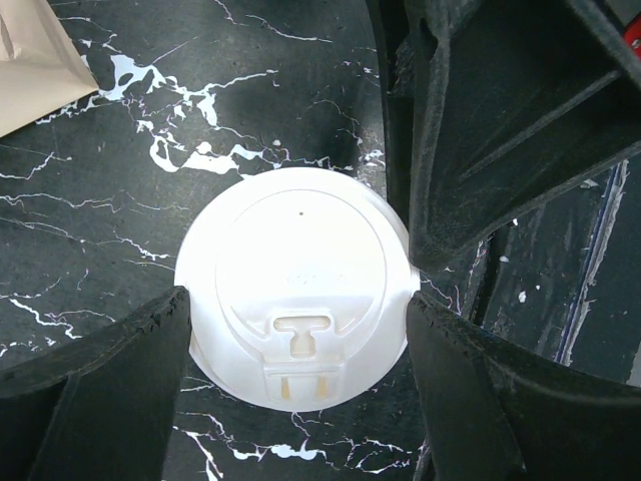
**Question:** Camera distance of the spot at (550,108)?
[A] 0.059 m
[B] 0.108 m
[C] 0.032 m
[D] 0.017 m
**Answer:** B

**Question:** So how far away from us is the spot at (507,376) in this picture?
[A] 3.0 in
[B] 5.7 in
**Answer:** A

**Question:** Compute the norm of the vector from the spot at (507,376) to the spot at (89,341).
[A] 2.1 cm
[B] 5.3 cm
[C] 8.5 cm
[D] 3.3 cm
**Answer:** C

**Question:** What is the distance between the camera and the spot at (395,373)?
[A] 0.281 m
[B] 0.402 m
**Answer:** A

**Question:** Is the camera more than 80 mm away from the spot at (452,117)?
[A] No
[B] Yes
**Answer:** B

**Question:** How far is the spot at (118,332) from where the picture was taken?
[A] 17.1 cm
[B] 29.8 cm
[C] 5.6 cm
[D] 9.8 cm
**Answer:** D

